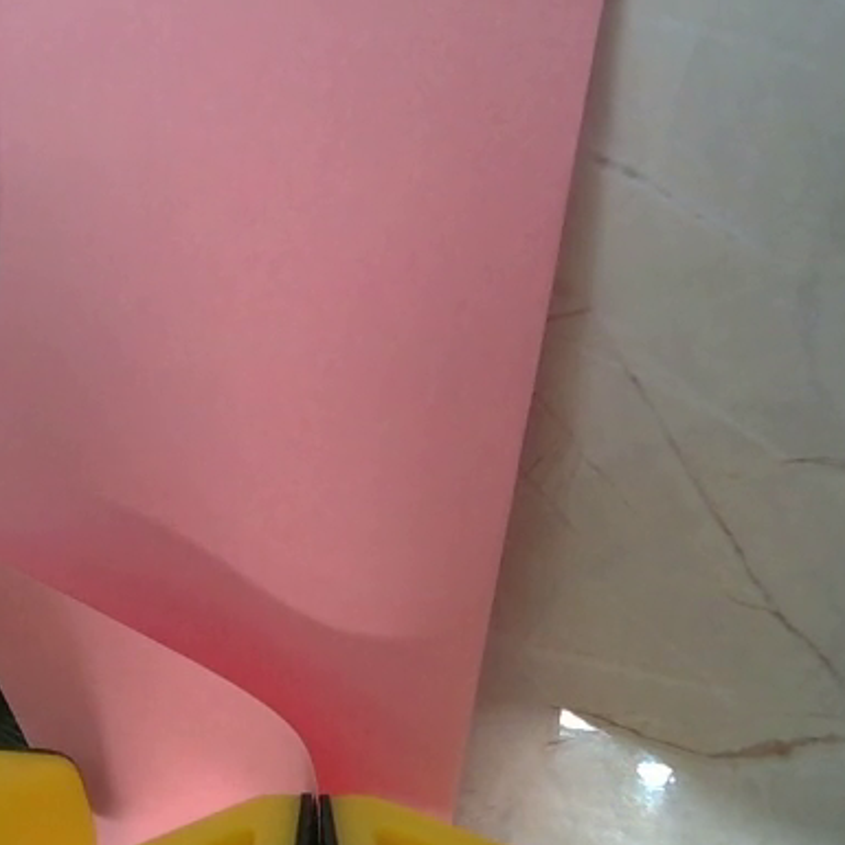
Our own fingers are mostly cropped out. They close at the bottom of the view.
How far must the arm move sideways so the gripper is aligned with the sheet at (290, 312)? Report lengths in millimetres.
3 left

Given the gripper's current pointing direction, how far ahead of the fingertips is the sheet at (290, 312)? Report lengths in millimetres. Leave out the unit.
39

